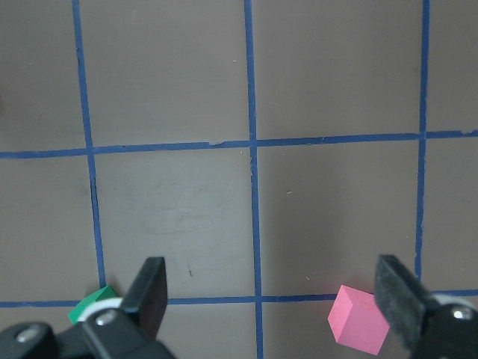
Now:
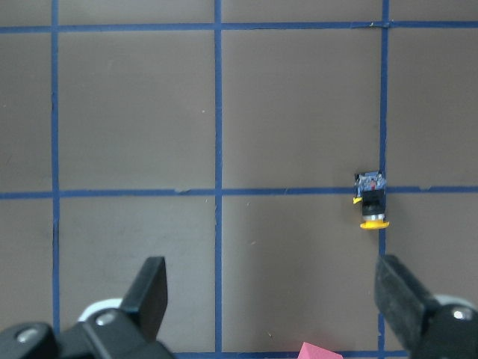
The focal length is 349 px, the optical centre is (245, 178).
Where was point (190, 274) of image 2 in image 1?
[228, 224]
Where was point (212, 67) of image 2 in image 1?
[242, 10]
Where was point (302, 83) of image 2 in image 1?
[338, 23]
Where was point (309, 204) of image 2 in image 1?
[346, 152]
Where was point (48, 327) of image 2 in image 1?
on the gripper
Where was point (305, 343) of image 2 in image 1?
[342, 286]
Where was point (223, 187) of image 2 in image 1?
[258, 138]
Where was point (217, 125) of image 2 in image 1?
[250, 73]
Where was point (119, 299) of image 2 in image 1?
[161, 250]
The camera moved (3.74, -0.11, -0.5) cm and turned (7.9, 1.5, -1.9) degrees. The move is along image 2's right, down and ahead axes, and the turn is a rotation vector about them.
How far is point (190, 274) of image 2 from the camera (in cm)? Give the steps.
In image 1: (228, 224)
Lens distortion: small
Without the rotation = (228, 224) rotated by (-7.9, -1.5, 1.9) degrees = (216, 274)
Disparity in x = 216 - 190 = 26 px
Pixels from centre = 216 - 245 = -29 px
Depth = (focal length * move right - pixels from centre * move ahead) / disparity = (349 * 3.74 - (-29) * (-0.5)) / 26 = (1305.26 - 14.5) / 26 = 1290.76 / 26 = 49.6 cm
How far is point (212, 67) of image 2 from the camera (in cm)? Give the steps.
In image 1: (242, 10)
Lens distortion: small
Without the rotation = (242, 10) rotated by (-7.9, -1.5, 1.9) degrees = (238, 66)
Disparity in x = 238 - 212 = 26 px
Pixels from centre = 238 - 245 = -7 px
Depth = (focal length * move right - pixels from centre * move ahead) / disparity = (349 * 3.74 - (-7) * (-0.5)) / 26 = (1305.26 - 3.5) / 26 = 1301.76 / 26 = 50.1 cm
